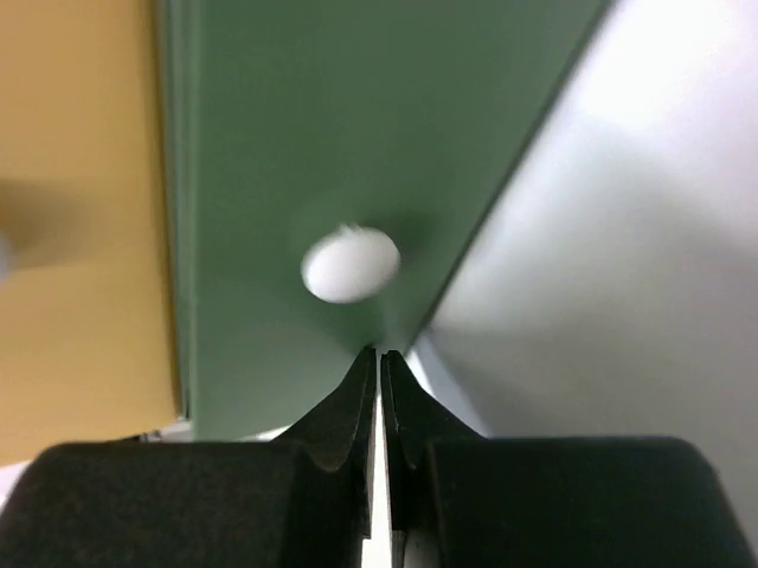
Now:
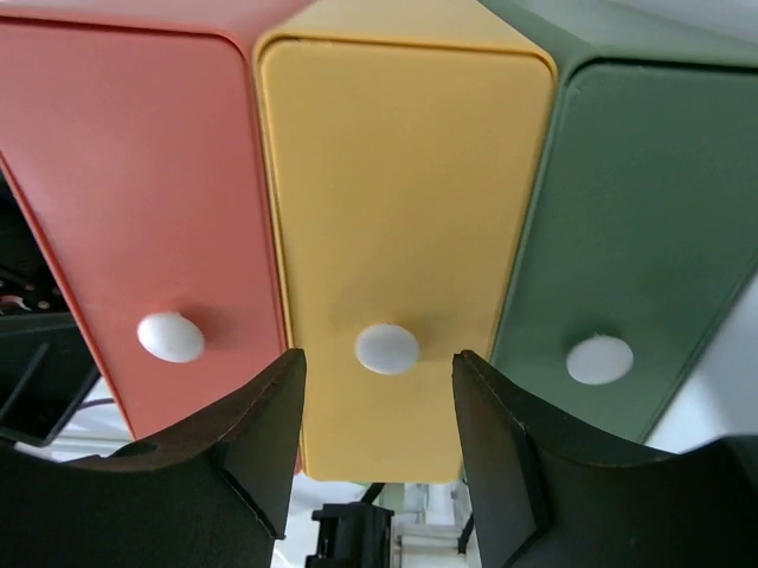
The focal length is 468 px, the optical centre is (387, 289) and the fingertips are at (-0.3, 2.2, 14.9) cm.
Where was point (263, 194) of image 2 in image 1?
out of view
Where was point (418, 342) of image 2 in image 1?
[11, 244]
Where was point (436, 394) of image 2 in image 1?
[80, 311]
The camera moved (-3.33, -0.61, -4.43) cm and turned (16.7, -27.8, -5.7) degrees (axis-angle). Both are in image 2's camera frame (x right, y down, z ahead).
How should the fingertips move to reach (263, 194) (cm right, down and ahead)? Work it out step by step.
Match in image 1: out of view, so can't triangulate
Depth by eye ≈ 12.9 cm
Right of the camera = (x − centre x) × depth / focal length = (263 − 387) × 12.9 / 468 = -3.4 cm
Down from the camera = (y − centre y) × depth / focal length = (194 − 289) × 12.9 / 468 = -2.6 cm
Offset = (right, down, depth) − fingertips = (-3.4, -2.6, 12.9) − (-0.3, 2.2, 14.9) = (-3.1, -4.8, -2.0) cm
Between the fingers? no
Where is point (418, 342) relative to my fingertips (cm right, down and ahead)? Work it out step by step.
Match in image 1: (11, 244)
Lens distortion: small
Corrected for the turn = (11, 244) rotated by (-16.7, 27.8, 5.7) degrees = (294, 359)
Parallax in x = 294 − 418 = -124 px
Pixels from centre = 294 − 387 = -93 px
Depth = (focal length × move right − pixels from centre × move ahead) / parallax = (468 × (-3.33) − (-93) × (-4.43)) / (-124) = (-1558.44 − 411.99) / (-124) = -1970.43 / (-124) = 15.9 cm
Right of the camera = (x − centre x) × depth / focal length = (418 − 387) × 15.9 / 468 = 1.1 cm
Down from the camera = (y − centre y) × depth / focal length = (342 − 289) × 15.9 / 468 = 1.8 cm
Offset = (right, down, depth) − fingertips = (1.1, 1.8, 15.9) − (-0.3, 2.2, 14.9) = (1.4, -0.4, 1.0) cm
Between the fingers? maybe
